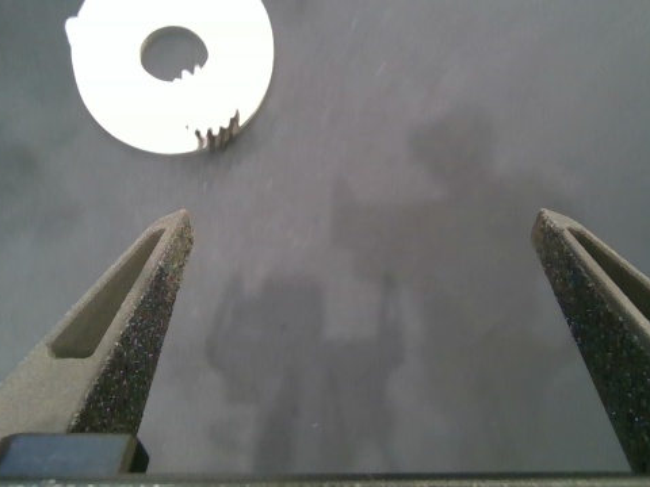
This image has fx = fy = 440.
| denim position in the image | not found |
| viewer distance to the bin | bin not visible |
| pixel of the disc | column 172, row 54 |
